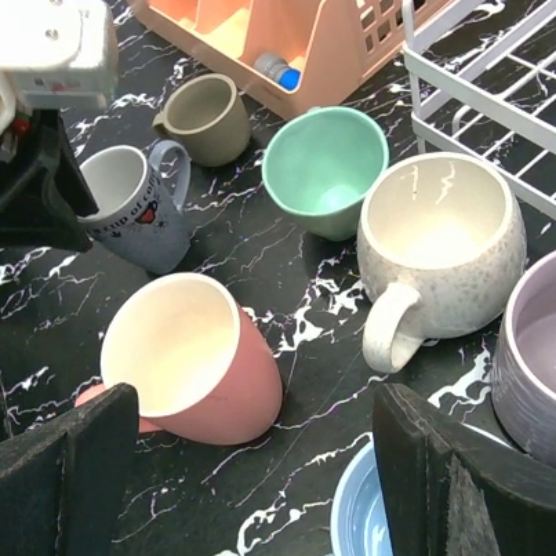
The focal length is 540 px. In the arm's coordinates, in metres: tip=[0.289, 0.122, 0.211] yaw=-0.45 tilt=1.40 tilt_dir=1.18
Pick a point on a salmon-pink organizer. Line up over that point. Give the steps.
Salmon-pink organizer: at (334, 37)
Where the gripper would land: (341, 485)
Offset right in the image ≈ 0.014 m
Offset up in the image ≈ 0.346 m
Image right, in the arm's axes = (cos(yaw), sin(yaw)) = (cos(-0.45), sin(-0.45)) = (0.900, -0.435)
Image up, in the arm's axes = (-sin(yaw), cos(yaw)) = (0.435, 0.900)
Move = offset right × image right + offset up × image up = 0.014 × (0.900, -0.435) + 0.346 × (0.435, 0.900) = (0.163, 0.305) m
Target = tip + move = (0.289, 0.122) + (0.163, 0.305) = (0.452, 0.427) m
Distance to move = √(0.163² + 0.305²) = 0.346 m
Lined up before the move (within 0.02 m)? 0.346 ≥ 0.02, so no
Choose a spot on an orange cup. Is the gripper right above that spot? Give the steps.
Orange cup: at (196, 360)
Where the gripper would land: (341, 485)
Offset right in the image ≈ -0.087 m
Offset up in the image ≈ 0.087 m
Image right, in the arm's axes = (cos(yaw), sin(yaw)) = (cos(-0.45), sin(-0.45)) = (0.900, -0.435)
Image up, in the arm's axes = (-sin(yaw), cos(yaw)) = (0.435, 0.900)
Move = offset right × image right + offset up × image up = -0.087 × (0.900, -0.435) + 0.087 × (0.435, 0.900) = (-0.040, 0.116) m
Target = tip + move = (0.289, 0.122) + (-0.040, 0.116) = (0.249, 0.238) m
Distance to move = √((-0.040)² + 0.116²) = 0.123 m
Lined up (within 0.02 m)? 0.123 ≥ 0.02, so no
